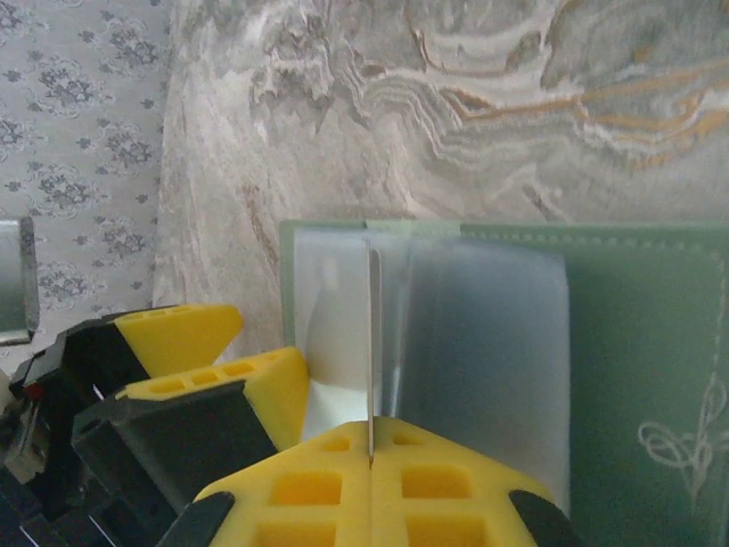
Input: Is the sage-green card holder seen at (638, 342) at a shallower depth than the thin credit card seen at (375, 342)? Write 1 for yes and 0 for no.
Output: 1
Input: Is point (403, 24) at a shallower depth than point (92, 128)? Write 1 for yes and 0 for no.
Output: 1
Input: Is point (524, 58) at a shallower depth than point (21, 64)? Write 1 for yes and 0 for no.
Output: 1
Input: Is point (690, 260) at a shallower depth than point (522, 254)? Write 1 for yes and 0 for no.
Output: 1
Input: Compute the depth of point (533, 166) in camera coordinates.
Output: 10.0 cm
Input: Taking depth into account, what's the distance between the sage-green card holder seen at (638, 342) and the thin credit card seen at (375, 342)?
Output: 7.1 cm
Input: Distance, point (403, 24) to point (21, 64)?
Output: 51.9 cm
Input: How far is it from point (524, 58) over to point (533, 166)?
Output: 2.6 cm
